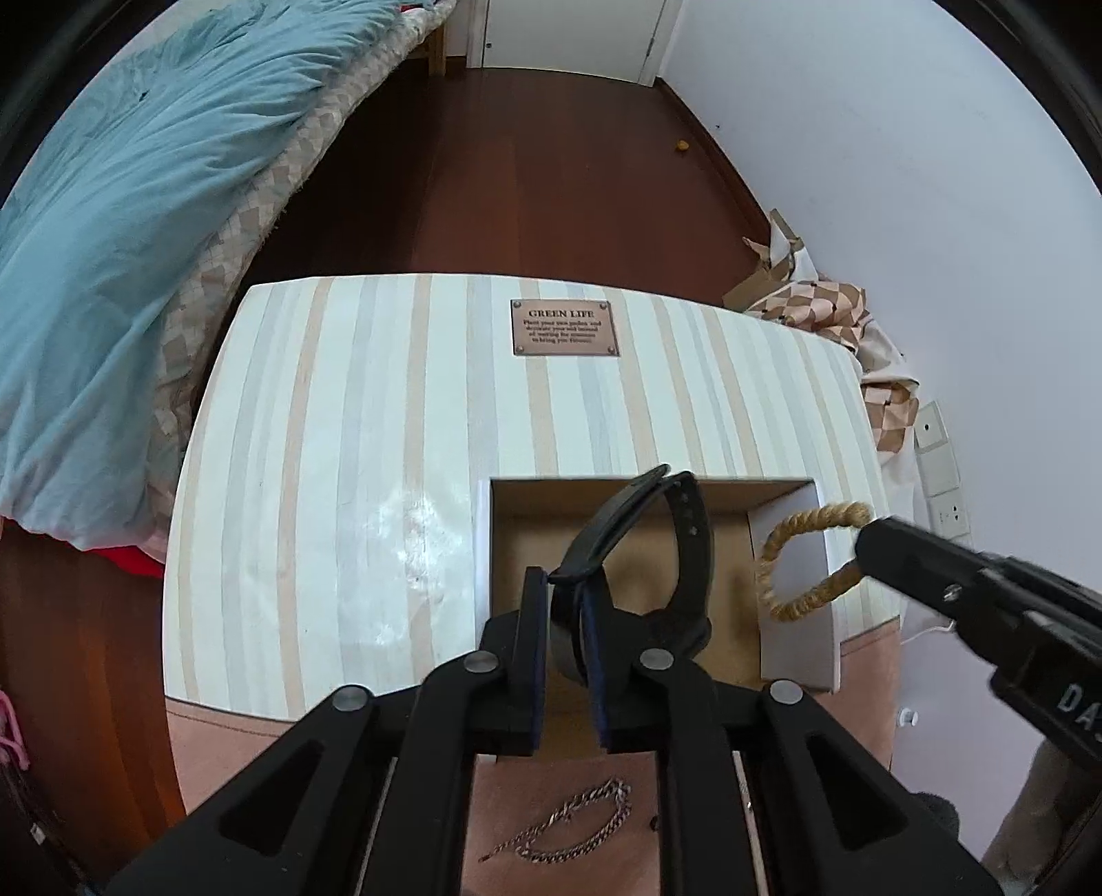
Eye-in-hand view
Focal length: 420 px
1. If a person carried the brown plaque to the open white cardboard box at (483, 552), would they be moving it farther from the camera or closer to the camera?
closer
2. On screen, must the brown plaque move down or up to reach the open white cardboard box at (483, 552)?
down
